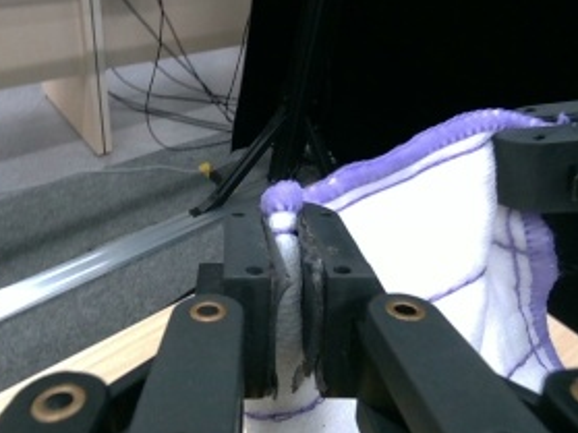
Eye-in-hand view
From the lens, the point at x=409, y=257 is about 104 mm away.
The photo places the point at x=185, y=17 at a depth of 1451 mm.
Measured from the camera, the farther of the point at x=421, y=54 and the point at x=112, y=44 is the point at x=112, y=44.
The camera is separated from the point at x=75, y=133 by 1616 mm.
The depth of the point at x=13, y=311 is 1028 mm.
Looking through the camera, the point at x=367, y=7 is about 1173 mm away.
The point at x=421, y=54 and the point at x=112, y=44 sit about 911 mm from each other.
